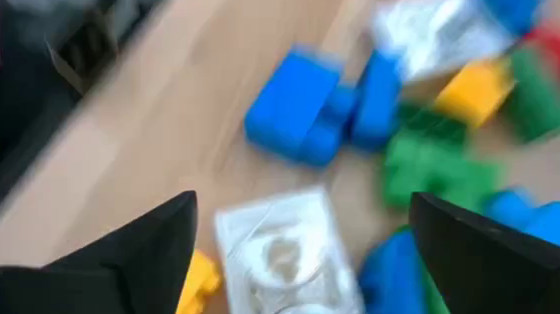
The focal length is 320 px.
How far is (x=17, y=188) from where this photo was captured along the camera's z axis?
20.2 centimetres

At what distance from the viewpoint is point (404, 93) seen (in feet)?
0.755

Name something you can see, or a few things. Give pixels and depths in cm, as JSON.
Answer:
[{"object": "blue brick", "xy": [298, 104], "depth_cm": 19.3}, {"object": "white card", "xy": [289, 253], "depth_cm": 18.1}]

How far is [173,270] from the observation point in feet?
0.279

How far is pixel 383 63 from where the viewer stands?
0.673ft

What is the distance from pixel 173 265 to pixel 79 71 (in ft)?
0.633

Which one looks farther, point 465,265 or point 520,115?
point 520,115

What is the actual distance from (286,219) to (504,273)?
12.9 centimetres

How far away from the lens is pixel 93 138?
8.50 inches

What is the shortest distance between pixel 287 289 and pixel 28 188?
175 millimetres

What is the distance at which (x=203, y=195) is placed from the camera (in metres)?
0.204

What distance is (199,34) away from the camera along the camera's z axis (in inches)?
9.81

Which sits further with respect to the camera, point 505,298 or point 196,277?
point 196,277

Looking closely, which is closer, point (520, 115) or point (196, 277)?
point (196, 277)

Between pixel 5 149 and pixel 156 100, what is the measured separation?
10.1 centimetres

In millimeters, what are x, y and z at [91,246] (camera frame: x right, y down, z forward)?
(-40, 19, 67)

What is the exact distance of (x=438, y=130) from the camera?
19.4 cm

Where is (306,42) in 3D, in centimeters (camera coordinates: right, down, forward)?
(2.1, -8.9, 24.9)
